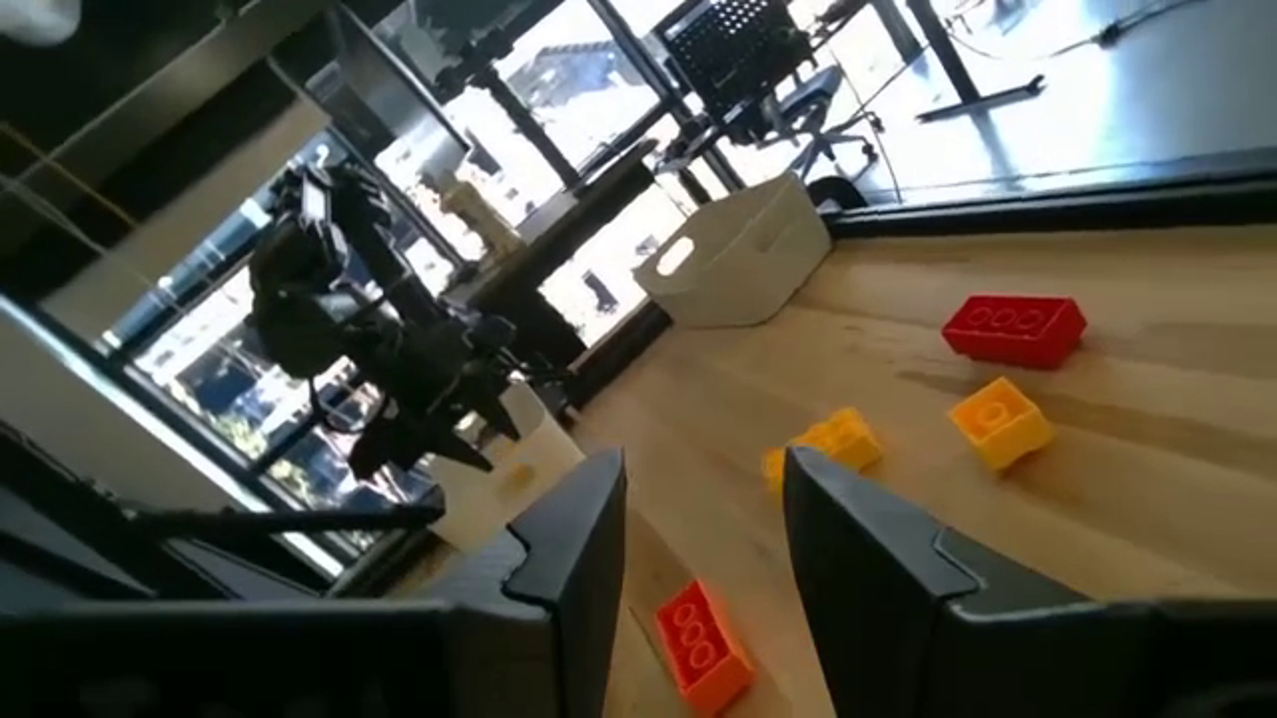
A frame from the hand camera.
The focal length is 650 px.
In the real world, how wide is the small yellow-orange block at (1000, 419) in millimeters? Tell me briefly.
Around 32 mm across.
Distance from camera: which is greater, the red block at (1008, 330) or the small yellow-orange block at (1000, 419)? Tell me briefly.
The more distant is the red block.
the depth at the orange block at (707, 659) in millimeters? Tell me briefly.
Its depth is about 311 mm.
